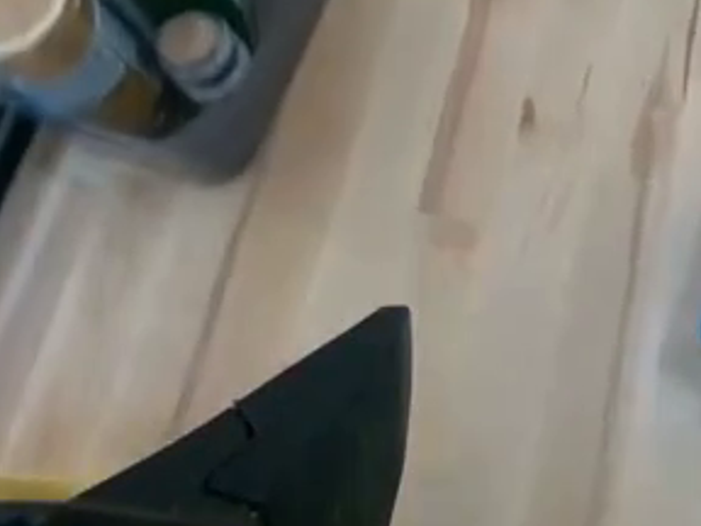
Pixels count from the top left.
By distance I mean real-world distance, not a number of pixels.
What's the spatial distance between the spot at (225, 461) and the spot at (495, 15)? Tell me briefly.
Roughly 16.7 in.

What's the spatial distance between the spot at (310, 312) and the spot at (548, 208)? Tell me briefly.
Roughly 5.5 in.

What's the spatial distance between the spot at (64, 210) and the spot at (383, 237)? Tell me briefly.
Roughly 7.1 in.

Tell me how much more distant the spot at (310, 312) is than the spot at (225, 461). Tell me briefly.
Approximately 14.2 in.

